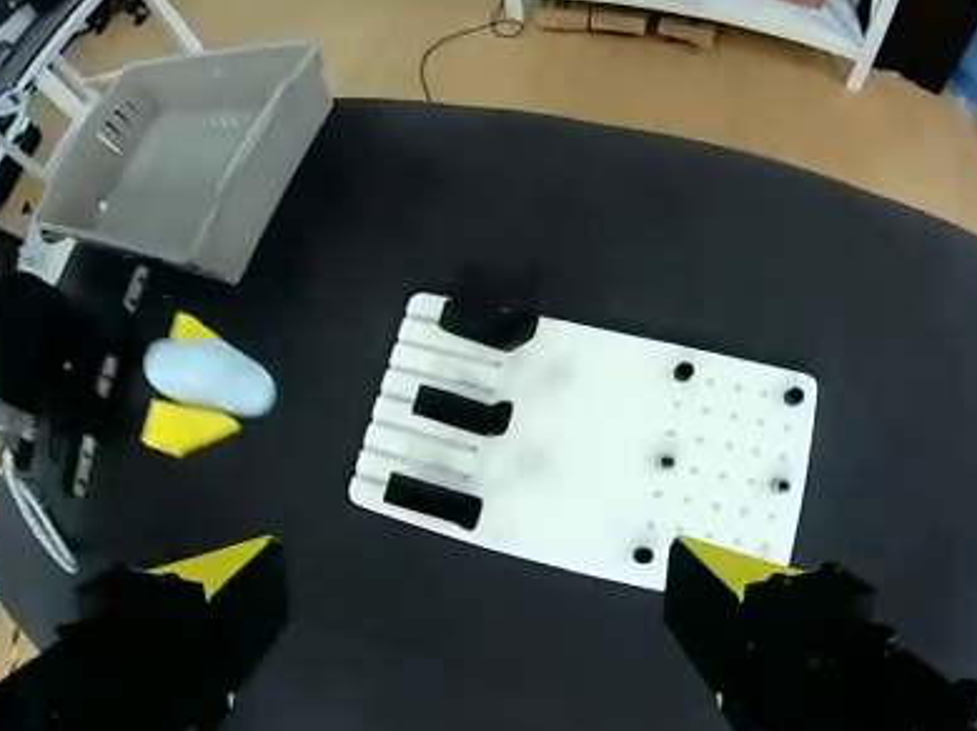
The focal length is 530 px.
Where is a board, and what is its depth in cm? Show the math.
Pixel: (602, 431)
Edge pixels: (559, 567), (613, 330)
Apparent size = √((613 − 559)² + (567 − 330)²) = 243 px
Physical size ≈ 15.9 cm
Distance from the camera = focal length × physical size / apparent size = 530 × 15.9 / 243 = 34.7 cm
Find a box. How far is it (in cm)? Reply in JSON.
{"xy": [184, 153], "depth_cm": 51.2}
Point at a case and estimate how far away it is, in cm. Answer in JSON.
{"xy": [211, 381], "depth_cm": 19.4}
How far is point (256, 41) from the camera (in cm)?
180.0
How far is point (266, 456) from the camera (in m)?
0.38
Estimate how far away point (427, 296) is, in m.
0.38
